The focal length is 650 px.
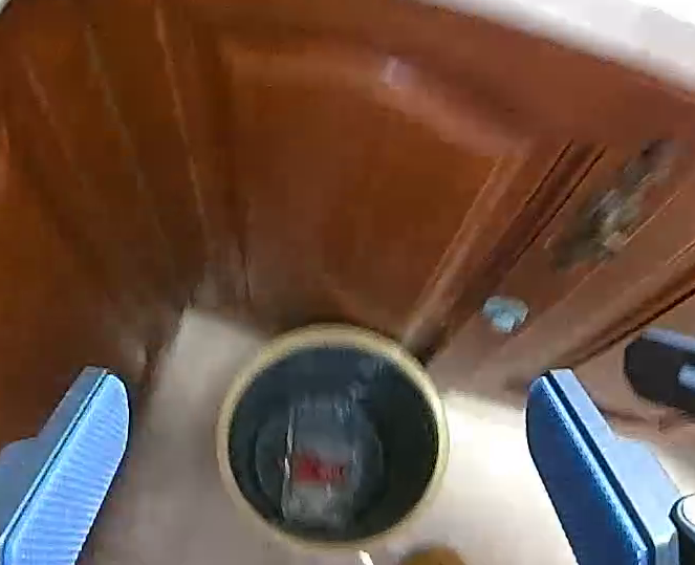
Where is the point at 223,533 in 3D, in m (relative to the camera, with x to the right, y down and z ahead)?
(-0.163, 0.344, 0.824)

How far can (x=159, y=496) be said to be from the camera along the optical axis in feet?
2.720

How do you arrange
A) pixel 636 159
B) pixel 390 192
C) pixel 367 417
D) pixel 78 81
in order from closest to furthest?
pixel 636 159
pixel 78 81
pixel 390 192
pixel 367 417

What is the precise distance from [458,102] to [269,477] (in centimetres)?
60.7

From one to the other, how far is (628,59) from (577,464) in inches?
8.69

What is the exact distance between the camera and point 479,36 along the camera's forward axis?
27.3 cm

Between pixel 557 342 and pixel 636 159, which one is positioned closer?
pixel 636 159

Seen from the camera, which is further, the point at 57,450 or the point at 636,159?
the point at 636,159

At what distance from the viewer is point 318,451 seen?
81.7cm

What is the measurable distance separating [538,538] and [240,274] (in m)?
0.574

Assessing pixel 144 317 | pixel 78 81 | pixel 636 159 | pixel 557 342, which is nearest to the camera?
pixel 636 159

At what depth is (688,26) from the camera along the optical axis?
226 mm

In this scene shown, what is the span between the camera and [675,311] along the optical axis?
1.599ft

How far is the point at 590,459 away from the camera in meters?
0.089

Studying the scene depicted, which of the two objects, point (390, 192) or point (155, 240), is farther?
point (155, 240)

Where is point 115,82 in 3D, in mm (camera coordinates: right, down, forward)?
(-158, -135, 406)

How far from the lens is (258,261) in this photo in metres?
0.647

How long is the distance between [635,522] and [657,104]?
252mm

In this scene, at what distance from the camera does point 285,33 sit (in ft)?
1.031

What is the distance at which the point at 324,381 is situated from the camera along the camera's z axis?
808 millimetres

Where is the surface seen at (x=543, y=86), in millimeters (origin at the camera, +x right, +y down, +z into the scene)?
(95, -92, 290)

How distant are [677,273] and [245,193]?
13.32 inches

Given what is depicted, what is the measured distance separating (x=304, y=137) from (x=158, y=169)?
0.169 m
